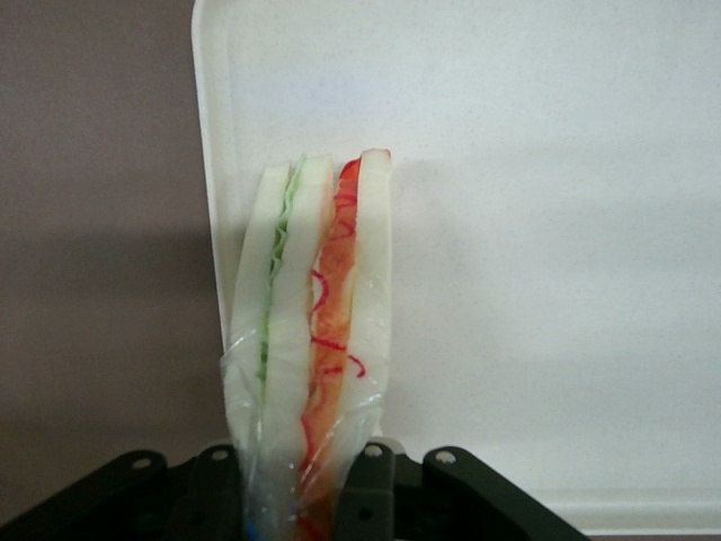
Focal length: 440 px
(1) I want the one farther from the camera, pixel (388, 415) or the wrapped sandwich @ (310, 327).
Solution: Pixel (388, 415).
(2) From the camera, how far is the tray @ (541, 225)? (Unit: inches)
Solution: ~7.7 inches.
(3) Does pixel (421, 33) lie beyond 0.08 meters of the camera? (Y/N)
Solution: Y.
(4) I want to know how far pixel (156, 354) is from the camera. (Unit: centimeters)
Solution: ~21.5 centimeters.
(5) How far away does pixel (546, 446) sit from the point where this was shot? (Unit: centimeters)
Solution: ~22.3 centimeters.
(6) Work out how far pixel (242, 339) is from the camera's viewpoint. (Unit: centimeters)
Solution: ~12.6 centimeters.
